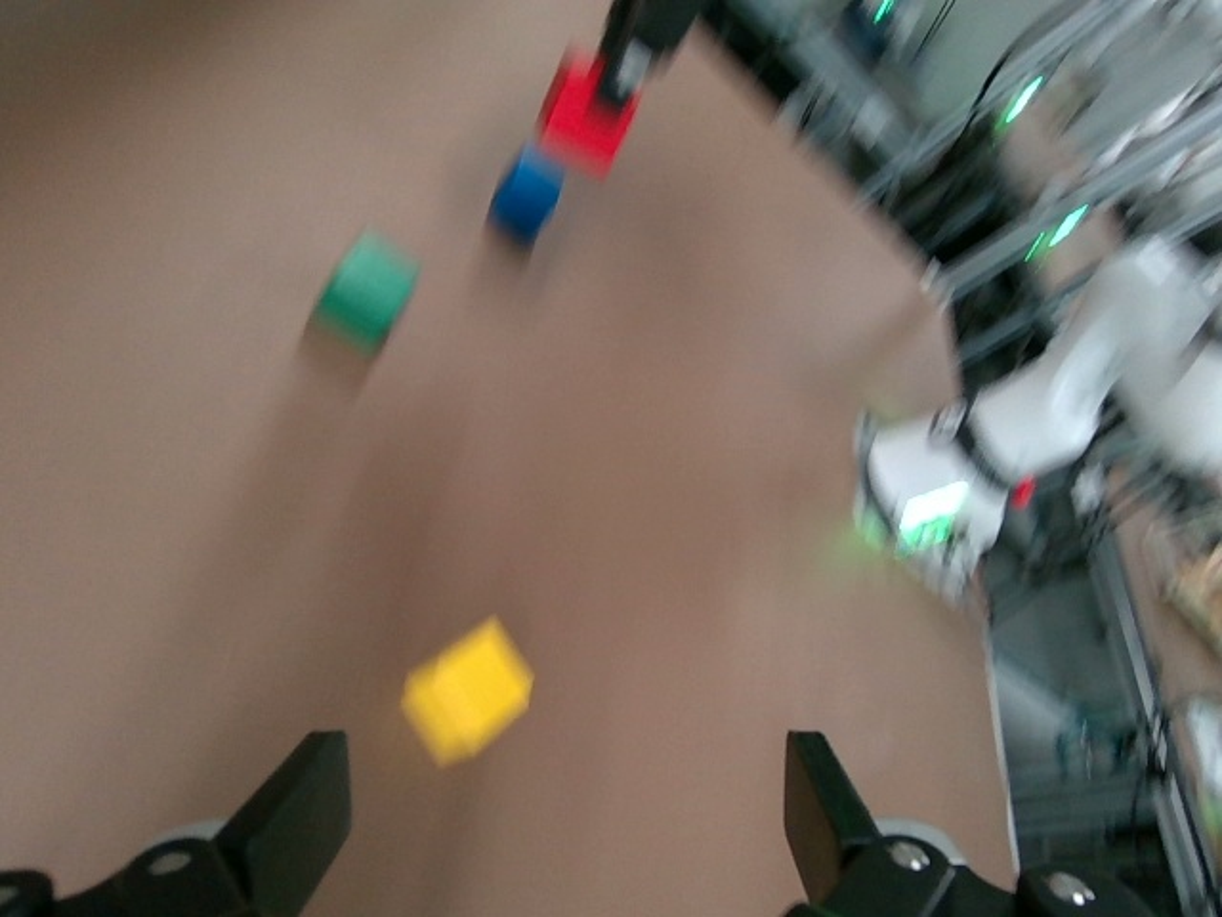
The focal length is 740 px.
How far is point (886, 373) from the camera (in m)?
1.144
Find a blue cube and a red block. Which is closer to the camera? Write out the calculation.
Blue cube: pixel (527, 193), depth ≈ 68.5 cm
Red block: pixel (585, 111), depth ≈ 55.5 cm
Compare the depths: 55.5 < 68.5
Closer to the camera: red block
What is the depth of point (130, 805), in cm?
35.6
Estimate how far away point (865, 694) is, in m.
0.758
